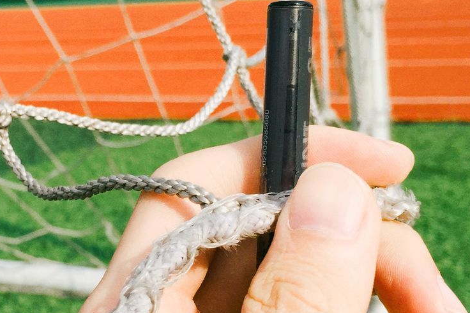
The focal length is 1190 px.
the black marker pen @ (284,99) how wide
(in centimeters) 0.9 cm
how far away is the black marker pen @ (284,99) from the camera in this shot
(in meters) 0.254 m
